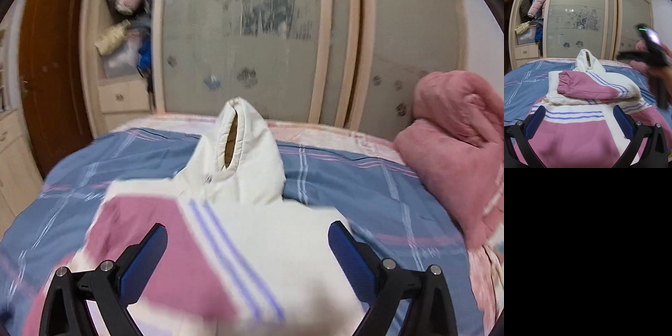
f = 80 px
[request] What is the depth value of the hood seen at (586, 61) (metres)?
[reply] 0.560 metres
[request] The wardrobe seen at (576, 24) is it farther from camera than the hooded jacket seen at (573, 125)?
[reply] yes
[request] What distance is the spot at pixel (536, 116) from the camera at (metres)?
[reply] 0.083 metres
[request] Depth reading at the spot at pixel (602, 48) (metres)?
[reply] 1.008 metres
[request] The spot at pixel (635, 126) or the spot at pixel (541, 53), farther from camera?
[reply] the spot at pixel (541, 53)
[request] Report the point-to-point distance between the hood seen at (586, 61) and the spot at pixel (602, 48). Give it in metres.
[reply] 0.588 metres
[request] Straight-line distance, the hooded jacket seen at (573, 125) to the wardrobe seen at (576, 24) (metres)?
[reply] 1.023 metres
